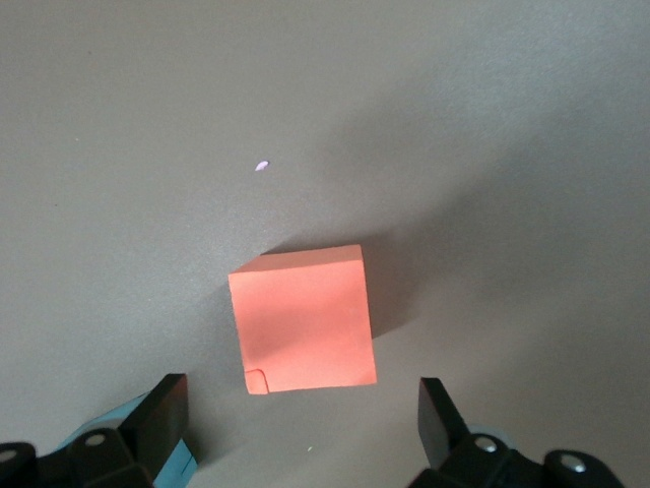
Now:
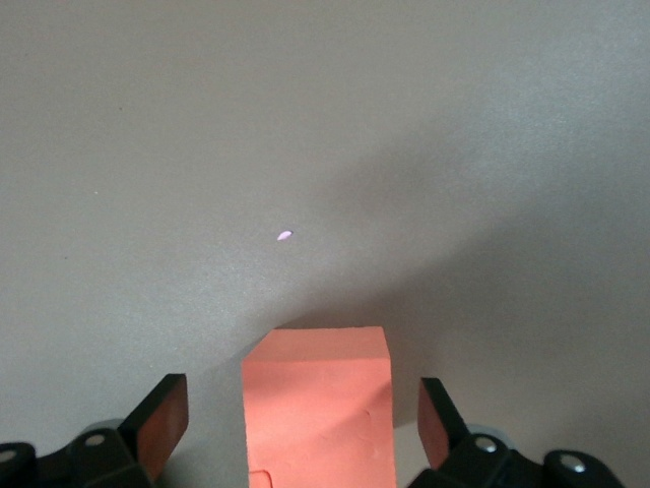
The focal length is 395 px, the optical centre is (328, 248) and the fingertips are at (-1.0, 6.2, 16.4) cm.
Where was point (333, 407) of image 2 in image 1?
[315, 307]
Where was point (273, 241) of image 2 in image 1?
[252, 172]
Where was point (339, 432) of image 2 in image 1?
[322, 329]
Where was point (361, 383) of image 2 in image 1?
[338, 285]
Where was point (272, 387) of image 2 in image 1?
[259, 295]
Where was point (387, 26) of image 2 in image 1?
out of view
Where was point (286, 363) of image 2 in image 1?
[271, 272]
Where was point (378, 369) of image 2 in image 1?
[352, 271]
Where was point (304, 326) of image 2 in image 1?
[287, 250]
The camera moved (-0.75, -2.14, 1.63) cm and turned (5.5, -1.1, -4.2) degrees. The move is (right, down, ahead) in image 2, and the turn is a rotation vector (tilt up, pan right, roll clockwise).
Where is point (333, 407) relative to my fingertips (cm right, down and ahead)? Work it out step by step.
Same point in image 1: (315, 307)
Lens distortion: small
Corrected for the turn = (315, 307) rotated by (-5.5, 1.1, 4.2) degrees = (317, 346)
Shift in y = 346 - 407 = -61 px
Pixels from centre = 346 - 248 = 98 px
Depth = (focal length * move down - pixels from centre * move ahead) / shift = (395 * (-2.14) - 98 * 1.63) / (-61) = (-845.3 - 159.74) / (-61) = -1005.04 / (-61) = 16.5 cm
Right of the camera = (x - centre x) * depth / focal length = (333 - 328) * 16.5 / 395 = 0.2 cm
Down from the camera = (y - centre y) * depth / focal length = (407 - 248) * 16.5 / 395 = 6.6 cm
From the fingertips = (right, down, depth) - fingertips = (0.2, 6.6, 16.5) - (-1.0, 6.2, 16.4) = (1.2, 0.4, 0.1) cm
Between the fingers? yes
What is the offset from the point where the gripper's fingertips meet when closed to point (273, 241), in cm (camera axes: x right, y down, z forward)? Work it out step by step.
Same point in image 1: (252, 172)
Lens distortion: small
Corrected for the turn = (252, 172) rotated by (-5.5, 1.1, 4.2) degrees = (265, 206)
Shift in y = 206 - 241 = -35 px
Pixels from centre = 206 - 248 = -42 px
Depth = (focal length * move down - pixels from centre * move ahead) / shift = (395 * (-2.14) - (-42) * 1.63) / (-35) = (-845.3 - (-68.46)) / (-35) = -776.84 / (-35) = 22.2 cm
Right of the camera = (x - centre x) * depth / focal length = (273 - 328) * 22.2 / 395 = -3.1 cm
Down from the camera = (y - centre y) * depth / focal length = (241 - 248) * 22.2 / 395 = -0.4 cm
From the fingertips = (right, down, depth) - fingertips = (-3.1, -0.4, 22.2) - (-1.0, 6.2, 16.4) = (-2.1, -6.6, 5.8) cm
Between the fingers? no
